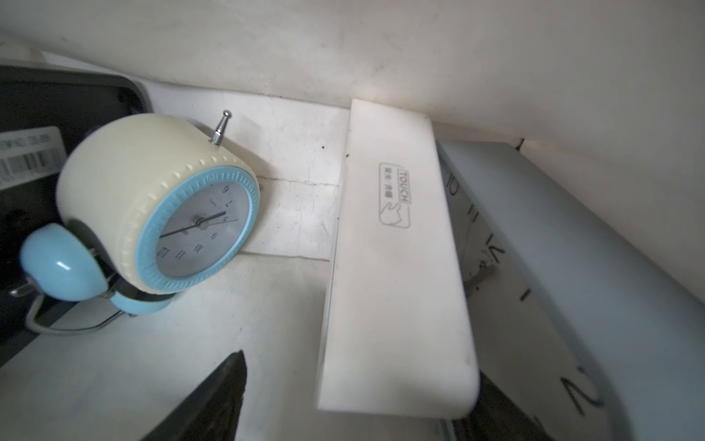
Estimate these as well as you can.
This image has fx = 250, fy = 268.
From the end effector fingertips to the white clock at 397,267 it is four centimetres.
